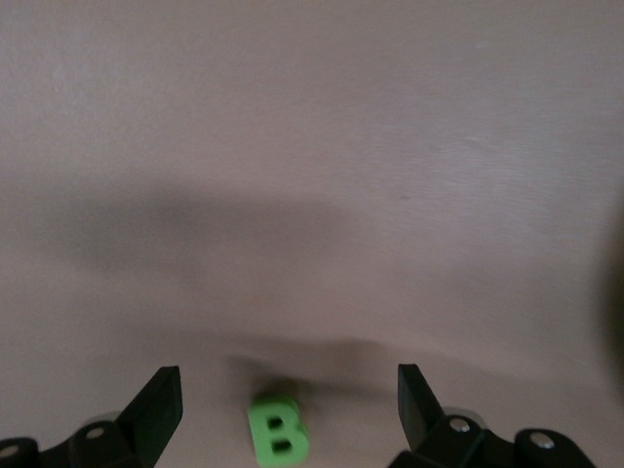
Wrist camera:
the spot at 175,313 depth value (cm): 17.4
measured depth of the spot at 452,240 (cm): 16.8
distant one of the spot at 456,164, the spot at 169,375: spot at 456,164
